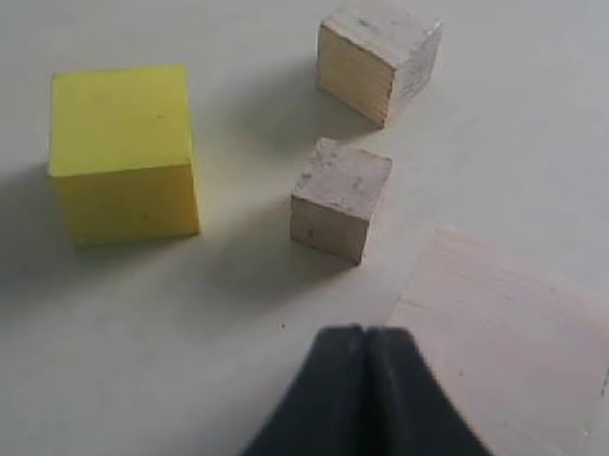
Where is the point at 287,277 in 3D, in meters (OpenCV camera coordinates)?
(-0.008, 0.024, 0.395)

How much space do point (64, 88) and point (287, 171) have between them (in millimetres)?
119

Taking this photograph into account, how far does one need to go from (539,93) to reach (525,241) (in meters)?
0.107

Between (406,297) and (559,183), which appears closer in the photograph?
(406,297)

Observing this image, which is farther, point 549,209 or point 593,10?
point 593,10

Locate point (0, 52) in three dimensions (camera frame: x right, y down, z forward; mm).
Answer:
(-172, -100, 467)

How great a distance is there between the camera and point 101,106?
0.372 meters

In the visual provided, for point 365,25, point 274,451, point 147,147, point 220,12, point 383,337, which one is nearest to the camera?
point 274,451

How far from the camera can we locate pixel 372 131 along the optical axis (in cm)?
44.6

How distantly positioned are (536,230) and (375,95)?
11.2 centimetres

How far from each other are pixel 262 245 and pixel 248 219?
0.017 meters

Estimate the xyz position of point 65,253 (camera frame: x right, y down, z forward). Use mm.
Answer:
(-115, 12, 400)

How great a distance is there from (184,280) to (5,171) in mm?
114

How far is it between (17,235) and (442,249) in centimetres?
21.3

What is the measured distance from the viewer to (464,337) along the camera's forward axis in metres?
0.295

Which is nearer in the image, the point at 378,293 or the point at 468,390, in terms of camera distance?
the point at 468,390

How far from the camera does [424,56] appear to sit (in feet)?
1.423

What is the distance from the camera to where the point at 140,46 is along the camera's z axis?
1.554ft

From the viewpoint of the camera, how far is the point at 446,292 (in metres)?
0.305

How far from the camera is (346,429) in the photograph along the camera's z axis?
89mm

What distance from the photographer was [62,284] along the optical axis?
15.39 inches

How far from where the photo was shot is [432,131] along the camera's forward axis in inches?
17.62

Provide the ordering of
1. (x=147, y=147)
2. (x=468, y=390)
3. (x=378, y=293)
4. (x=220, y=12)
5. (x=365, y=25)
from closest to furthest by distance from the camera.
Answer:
(x=468, y=390) → (x=147, y=147) → (x=378, y=293) → (x=365, y=25) → (x=220, y=12)
